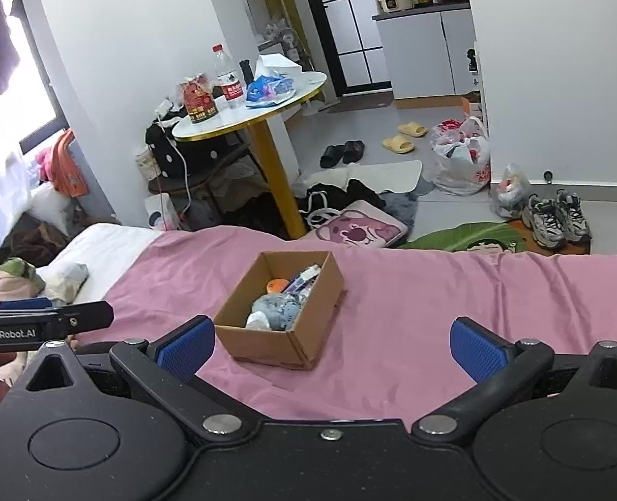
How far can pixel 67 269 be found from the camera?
38.88 inches

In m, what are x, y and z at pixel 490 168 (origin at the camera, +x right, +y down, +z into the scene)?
(0.783, -0.351, 1.417)

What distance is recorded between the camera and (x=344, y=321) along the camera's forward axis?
61.7cm

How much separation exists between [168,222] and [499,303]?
53.80 inches

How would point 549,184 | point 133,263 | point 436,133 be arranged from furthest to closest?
point 436,133 → point 549,184 → point 133,263

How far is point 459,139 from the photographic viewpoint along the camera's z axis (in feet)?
4.750

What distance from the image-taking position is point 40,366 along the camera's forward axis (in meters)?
0.070

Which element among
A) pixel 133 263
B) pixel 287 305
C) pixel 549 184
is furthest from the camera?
pixel 549 184

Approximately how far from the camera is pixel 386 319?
59.4 cm

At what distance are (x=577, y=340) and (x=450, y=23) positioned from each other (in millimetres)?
2329

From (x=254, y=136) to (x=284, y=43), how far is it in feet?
6.612

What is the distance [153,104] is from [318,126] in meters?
1.451

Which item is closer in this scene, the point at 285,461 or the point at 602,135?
the point at 285,461

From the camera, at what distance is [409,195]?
1648 millimetres

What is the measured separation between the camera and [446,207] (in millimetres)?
1501

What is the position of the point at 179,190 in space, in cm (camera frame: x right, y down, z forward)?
(-57.3, -25.7, 153.5)

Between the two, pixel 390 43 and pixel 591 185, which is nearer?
pixel 591 185

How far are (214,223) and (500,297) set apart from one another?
4.452 feet

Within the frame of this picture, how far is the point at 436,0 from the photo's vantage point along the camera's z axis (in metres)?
2.086

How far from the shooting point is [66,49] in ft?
3.991

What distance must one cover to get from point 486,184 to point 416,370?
4.216 feet

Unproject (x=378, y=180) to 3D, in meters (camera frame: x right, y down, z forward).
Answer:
(0.356, -0.353, 1.817)

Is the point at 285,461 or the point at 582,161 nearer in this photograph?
the point at 285,461
